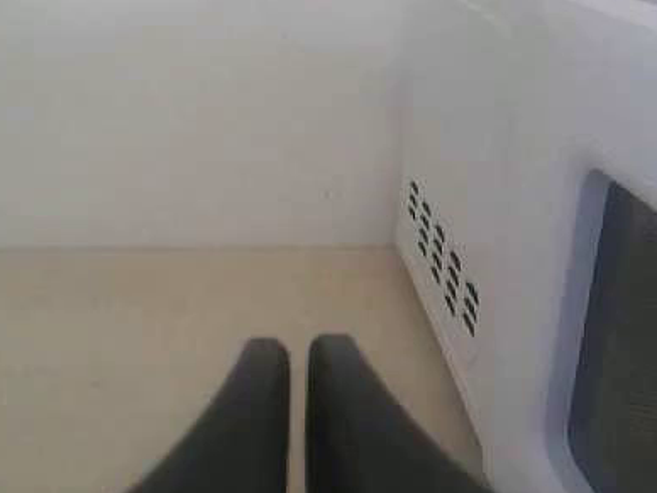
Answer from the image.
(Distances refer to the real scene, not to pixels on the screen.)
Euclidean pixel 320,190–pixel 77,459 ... 29 cm.
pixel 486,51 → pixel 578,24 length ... 11 cm.
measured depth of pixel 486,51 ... 45 cm.
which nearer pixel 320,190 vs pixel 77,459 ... Pixel 77,459.
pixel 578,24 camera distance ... 34 cm.
